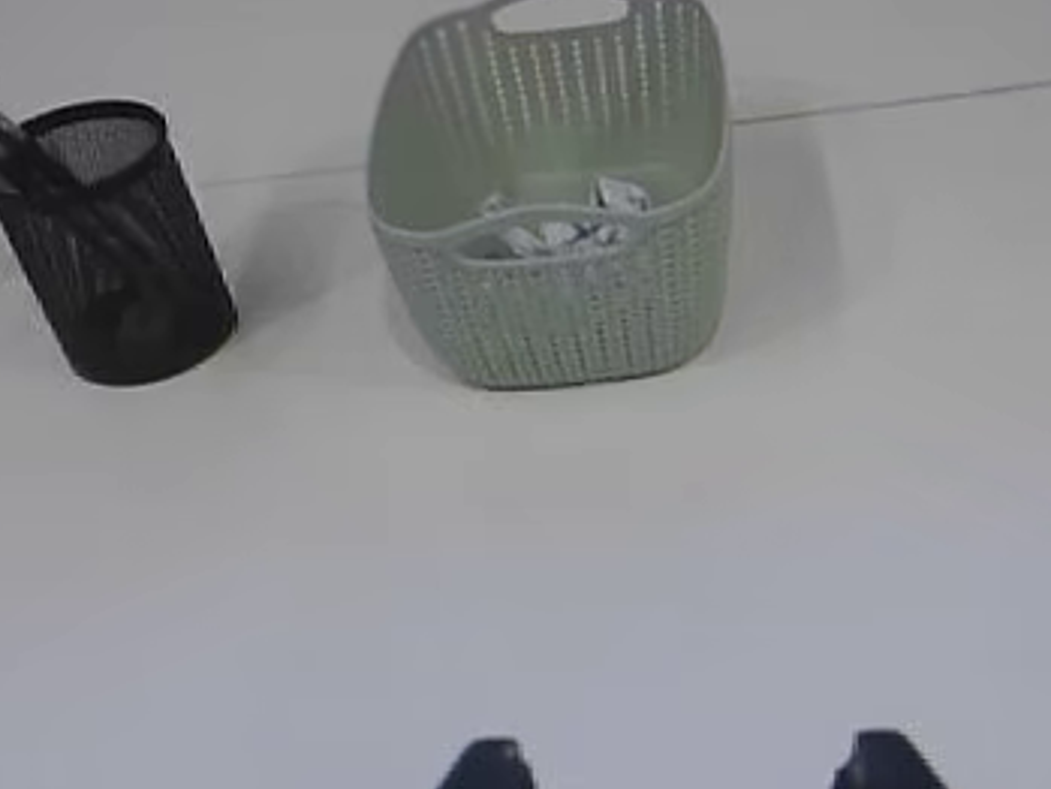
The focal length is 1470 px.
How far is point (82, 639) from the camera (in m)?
0.56
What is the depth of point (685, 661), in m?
0.52
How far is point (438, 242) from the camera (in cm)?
57.8
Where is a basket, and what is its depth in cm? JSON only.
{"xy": [555, 179], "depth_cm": 76.9}
